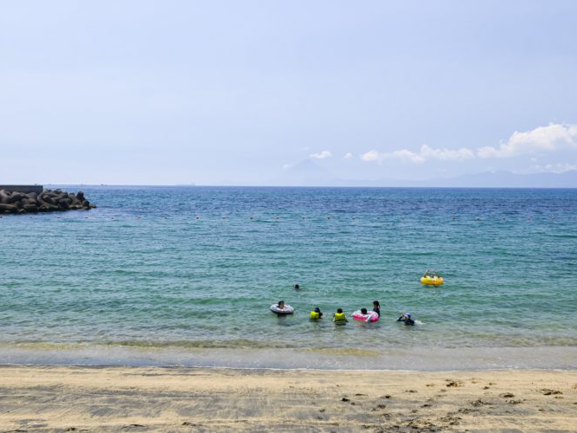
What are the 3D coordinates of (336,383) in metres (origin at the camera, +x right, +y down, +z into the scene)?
(1.43, 4.93, 14.04)

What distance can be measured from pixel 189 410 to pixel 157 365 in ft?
14.5

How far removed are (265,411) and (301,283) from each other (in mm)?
16513

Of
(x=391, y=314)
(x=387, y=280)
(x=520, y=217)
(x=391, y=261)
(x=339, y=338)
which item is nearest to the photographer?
(x=339, y=338)

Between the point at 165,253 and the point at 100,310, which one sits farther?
the point at 165,253

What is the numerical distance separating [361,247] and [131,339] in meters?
27.5

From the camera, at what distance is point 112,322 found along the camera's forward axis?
2037 cm

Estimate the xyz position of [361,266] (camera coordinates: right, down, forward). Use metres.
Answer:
(5.19, 3.56, 33.95)

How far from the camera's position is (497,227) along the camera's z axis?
60315 mm

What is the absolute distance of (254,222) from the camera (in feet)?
213

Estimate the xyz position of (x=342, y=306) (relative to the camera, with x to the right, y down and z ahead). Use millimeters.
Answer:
(2703, 4448, 23569)

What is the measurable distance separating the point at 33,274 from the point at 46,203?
53817 mm

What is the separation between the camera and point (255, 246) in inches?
1676

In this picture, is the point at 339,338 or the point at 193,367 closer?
the point at 193,367

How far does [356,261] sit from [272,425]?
25233mm

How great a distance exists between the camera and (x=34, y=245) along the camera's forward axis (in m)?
41.3

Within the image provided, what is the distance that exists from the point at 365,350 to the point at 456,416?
6.07 meters

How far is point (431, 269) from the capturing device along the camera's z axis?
32.5 meters

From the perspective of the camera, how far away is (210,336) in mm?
18771

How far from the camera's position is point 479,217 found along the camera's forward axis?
245 ft

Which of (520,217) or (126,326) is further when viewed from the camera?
(520,217)

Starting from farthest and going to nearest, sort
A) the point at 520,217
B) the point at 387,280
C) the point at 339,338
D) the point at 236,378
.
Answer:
the point at 520,217, the point at 387,280, the point at 339,338, the point at 236,378

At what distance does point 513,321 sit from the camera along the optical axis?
21.1 m
